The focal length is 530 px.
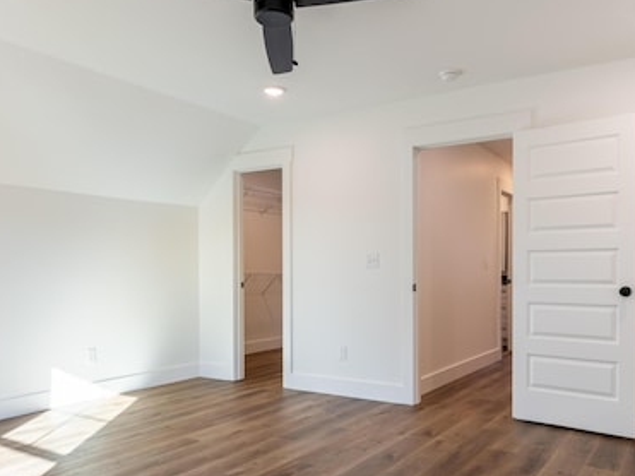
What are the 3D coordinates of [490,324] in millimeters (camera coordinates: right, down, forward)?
(2029, 1012, 5977)

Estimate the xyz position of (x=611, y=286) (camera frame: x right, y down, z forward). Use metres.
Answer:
(1.92, 0.32, 3.27)

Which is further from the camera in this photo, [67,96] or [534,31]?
[67,96]

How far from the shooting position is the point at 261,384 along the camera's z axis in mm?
5152

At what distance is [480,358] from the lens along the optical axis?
5602 mm

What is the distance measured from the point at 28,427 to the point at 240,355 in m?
1.94

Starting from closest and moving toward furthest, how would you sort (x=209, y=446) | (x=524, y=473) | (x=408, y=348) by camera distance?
(x=524, y=473), (x=209, y=446), (x=408, y=348)

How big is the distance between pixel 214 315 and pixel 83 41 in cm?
295

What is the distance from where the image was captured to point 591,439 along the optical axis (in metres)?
3.22

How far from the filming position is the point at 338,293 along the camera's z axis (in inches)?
184

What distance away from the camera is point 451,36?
3.13 m

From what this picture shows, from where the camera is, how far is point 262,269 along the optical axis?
7.38 m

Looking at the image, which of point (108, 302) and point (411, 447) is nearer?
point (411, 447)

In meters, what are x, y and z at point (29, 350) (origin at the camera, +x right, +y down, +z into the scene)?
(-2.25, 0.89, 4.38)

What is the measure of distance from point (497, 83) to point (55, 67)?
3.04m

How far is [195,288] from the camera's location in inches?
223

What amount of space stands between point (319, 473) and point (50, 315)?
2.83 meters

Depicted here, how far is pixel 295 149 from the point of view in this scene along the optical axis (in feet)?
16.4

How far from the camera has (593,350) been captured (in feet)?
10.9

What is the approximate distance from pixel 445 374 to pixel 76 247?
349 cm

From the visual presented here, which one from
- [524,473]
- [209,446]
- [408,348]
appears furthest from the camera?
[408,348]

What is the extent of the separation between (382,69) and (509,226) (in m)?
4.10

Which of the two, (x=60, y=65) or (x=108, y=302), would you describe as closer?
(x=60, y=65)
